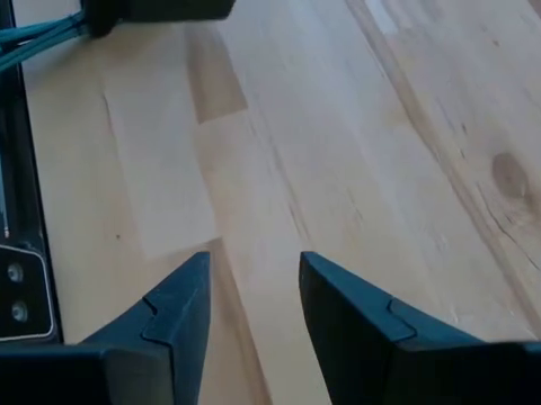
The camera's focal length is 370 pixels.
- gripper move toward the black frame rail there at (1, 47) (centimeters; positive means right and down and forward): (-15.8, -6.7, 16.3)
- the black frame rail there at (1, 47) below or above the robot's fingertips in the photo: above
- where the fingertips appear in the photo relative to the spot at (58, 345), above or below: above
